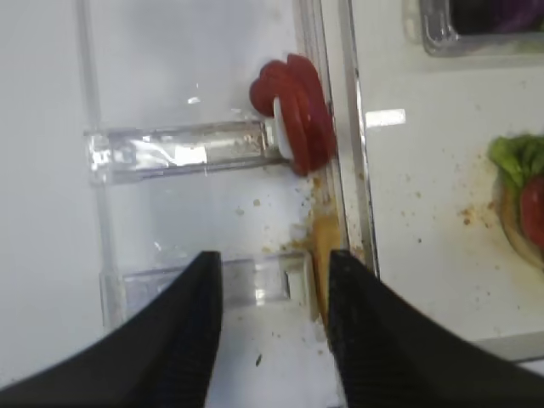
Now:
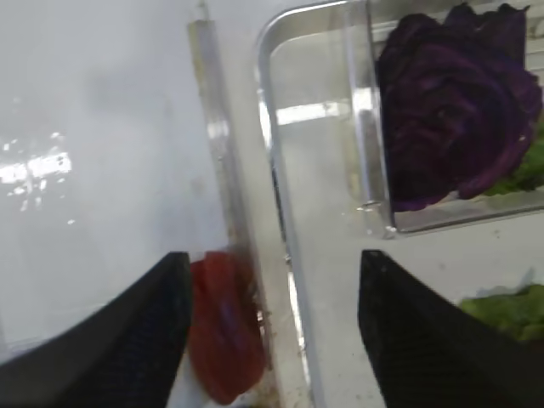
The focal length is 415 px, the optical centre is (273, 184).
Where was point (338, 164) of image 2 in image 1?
[398, 8]
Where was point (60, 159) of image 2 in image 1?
out of view
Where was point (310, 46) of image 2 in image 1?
out of view
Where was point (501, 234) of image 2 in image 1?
[530, 85]
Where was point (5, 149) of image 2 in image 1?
out of view
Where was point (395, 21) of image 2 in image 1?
out of view
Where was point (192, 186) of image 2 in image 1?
[272, 12]
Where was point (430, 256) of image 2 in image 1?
[469, 96]
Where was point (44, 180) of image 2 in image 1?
out of view
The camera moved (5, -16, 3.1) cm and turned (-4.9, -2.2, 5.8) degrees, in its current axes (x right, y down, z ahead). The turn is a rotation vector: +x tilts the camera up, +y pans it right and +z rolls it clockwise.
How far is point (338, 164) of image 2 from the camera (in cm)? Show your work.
In image 1: (398, 8)
Lens distortion: small
Corrected for the turn = (398, 8) rotated by (4.9, 2.2, -5.8) degrees = (400, -51)
Shift in y = -51 − 164 = -215 px
Pixels from centre = -51 − 184 = -235 px
Depth = (focal length × move down − pixels from centre × move ahead) ÷ shift = (415 × (-16) − (-235) × 3.1) ÷ (-215) = (-6640 − (-728.5)) ÷ (-215) = -5911.5 ÷ (-215) = 27.5 cm
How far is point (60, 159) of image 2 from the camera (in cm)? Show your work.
In image 1: out of view, so can't triangulate
Depth ≈ 27.2 cm
